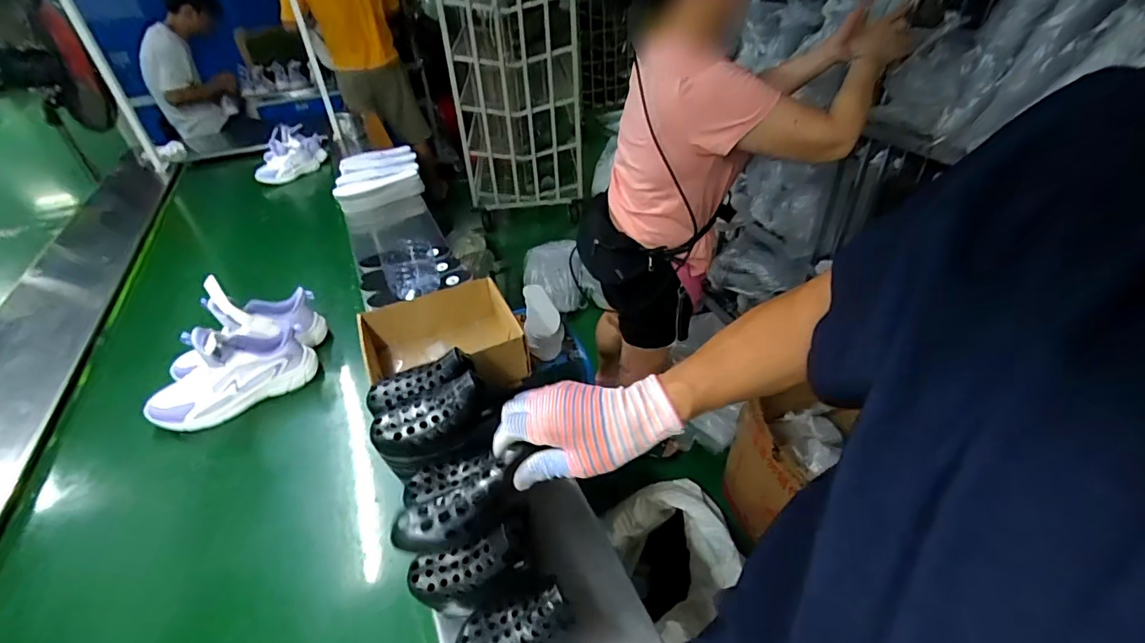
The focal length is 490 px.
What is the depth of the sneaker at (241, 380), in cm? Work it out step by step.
Edge pixels: (143, 415), (303, 344)
True size parallel to the image plane: about 32.2 cm
Size in the image = sqrt((303 - 143)^2 + (415 - 344)^2) = 175 px
Distance = focal length * true size / size in the image = 490 * 32.2 / 175 = 90.2 cm
